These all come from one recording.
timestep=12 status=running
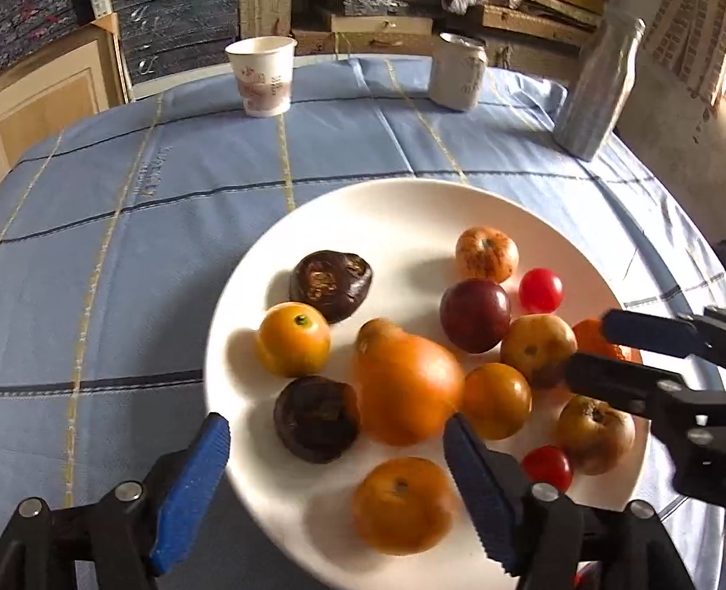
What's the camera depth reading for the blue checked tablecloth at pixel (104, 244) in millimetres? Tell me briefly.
242 mm, roughly.
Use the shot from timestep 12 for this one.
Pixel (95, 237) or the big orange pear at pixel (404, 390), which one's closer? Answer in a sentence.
The nearer one is the big orange pear at pixel (404, 390).
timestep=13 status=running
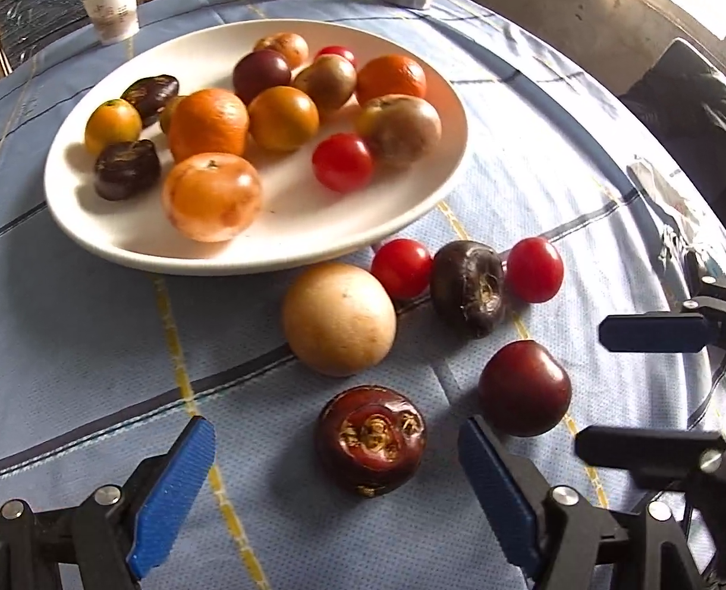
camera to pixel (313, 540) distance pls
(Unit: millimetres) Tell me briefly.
117 mm.
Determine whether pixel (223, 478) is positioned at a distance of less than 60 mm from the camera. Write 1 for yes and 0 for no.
0
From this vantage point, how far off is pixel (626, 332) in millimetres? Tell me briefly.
Roughly 130 mm.
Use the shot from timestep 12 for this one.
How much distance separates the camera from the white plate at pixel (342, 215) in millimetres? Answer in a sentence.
The white plate at pixel (342, 215) sits about 230 mm away.
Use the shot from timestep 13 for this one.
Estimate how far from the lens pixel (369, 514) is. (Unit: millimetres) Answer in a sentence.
I'd say 124 mm.
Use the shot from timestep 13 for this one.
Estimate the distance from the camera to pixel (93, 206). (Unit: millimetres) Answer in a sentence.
That's 152 mm.
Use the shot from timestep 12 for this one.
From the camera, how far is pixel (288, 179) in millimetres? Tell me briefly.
Estimated at 295 mm.
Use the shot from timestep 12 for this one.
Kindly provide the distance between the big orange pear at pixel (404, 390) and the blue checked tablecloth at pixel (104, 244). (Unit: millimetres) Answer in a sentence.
I get 260 mm.
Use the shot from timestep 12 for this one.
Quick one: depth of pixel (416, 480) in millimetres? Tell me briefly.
Roughly 130 mm from the viewpoint.
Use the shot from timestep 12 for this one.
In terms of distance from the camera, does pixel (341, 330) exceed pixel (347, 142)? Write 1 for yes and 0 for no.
0
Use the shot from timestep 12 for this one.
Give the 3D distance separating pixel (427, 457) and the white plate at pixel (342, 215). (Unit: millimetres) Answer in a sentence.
It comes to 153 mm.
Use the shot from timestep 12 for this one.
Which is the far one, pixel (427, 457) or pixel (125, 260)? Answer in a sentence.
Pixel (125, 260) sits farther back.
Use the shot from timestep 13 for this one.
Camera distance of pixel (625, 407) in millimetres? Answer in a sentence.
It's 159 mm away.
